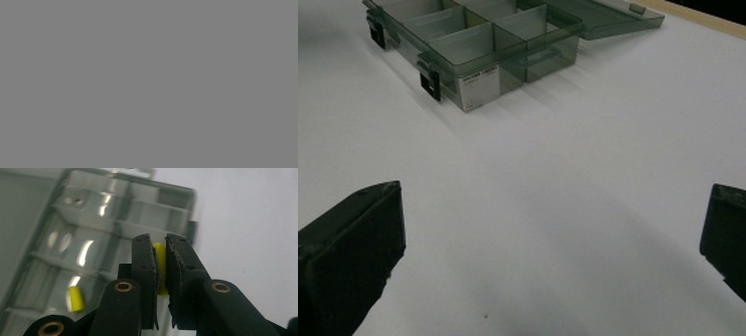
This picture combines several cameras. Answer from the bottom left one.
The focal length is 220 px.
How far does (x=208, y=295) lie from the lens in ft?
0.225

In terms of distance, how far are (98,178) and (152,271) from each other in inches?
7.01

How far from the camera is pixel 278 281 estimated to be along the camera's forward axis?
9.08 inches

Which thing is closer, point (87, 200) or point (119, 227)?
point (119, 227)

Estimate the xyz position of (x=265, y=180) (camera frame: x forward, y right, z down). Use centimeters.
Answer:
(26.3, 14.0, -8.6)

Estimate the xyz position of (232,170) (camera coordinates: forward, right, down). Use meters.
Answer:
(0.267, 0.102, -0.100)

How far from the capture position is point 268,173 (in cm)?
26.6

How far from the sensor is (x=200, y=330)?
0.247 ft

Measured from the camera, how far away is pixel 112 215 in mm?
242

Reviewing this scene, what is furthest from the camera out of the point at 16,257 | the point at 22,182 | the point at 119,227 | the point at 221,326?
the point at 22,182

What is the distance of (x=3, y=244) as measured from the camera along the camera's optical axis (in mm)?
231

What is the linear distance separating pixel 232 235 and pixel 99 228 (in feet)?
0.474

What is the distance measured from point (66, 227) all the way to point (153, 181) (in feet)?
0.352

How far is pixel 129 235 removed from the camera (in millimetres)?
227

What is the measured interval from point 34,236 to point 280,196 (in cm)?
27.1

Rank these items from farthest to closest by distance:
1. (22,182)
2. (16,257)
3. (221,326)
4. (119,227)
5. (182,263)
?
(22,182) → (16,257) → (119,227) → (182,263) → (221,326)

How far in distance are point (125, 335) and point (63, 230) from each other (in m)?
0.208

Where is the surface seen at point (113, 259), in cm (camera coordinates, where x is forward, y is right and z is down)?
(22.8, -3.8, 0.7)

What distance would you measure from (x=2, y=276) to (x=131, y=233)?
0.141 meters

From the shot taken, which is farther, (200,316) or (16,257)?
(16,257)

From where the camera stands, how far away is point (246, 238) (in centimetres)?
24.2

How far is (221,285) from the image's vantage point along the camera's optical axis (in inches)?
2.91

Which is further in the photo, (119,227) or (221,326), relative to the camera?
(119,227)
